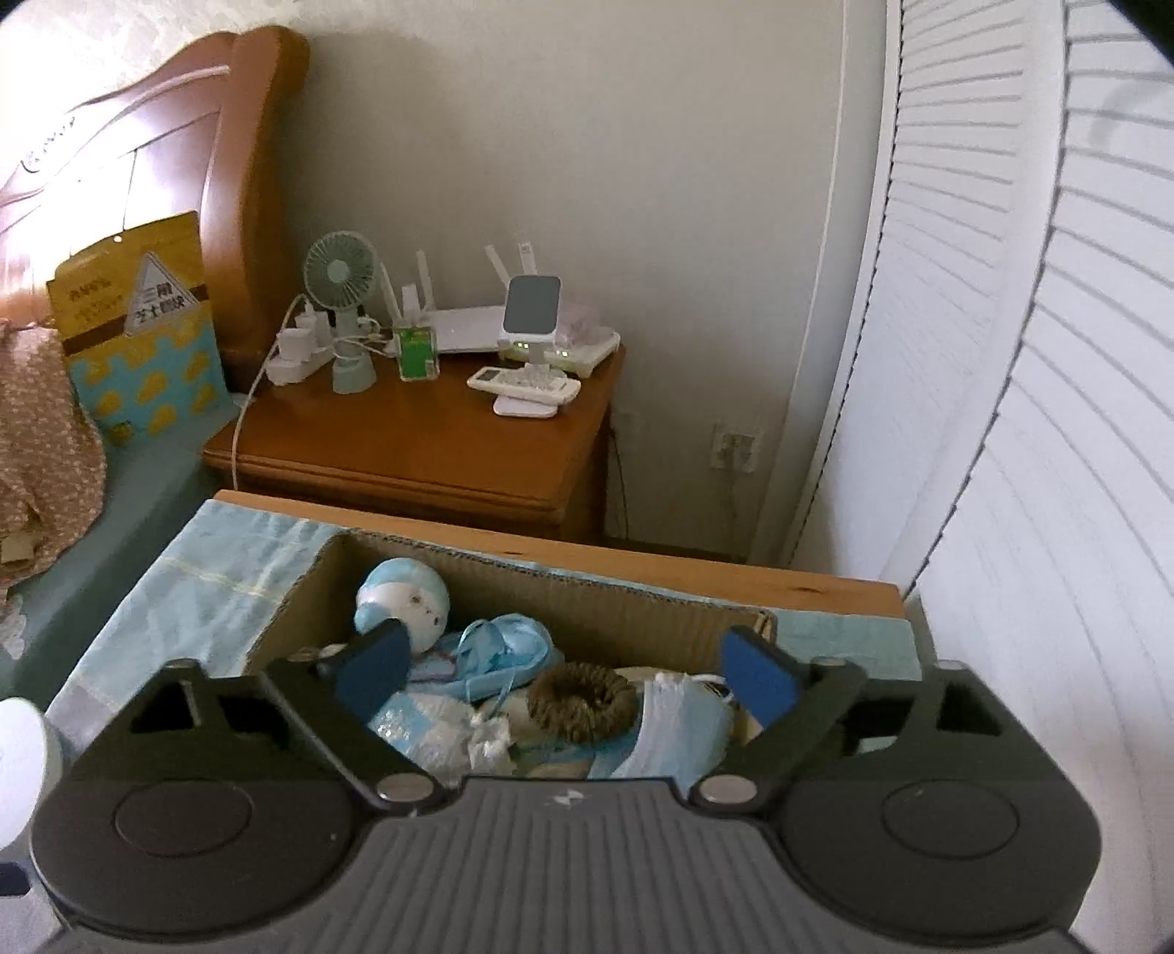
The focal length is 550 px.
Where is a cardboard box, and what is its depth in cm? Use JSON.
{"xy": [609, 624], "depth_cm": 26.1}
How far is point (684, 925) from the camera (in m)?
0.03
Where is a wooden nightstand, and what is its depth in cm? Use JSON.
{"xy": [425, 448], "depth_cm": 57.5}
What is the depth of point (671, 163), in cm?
65.0
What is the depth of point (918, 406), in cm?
45.2
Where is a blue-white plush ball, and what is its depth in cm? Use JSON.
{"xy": [405, 591], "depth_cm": 24.6}
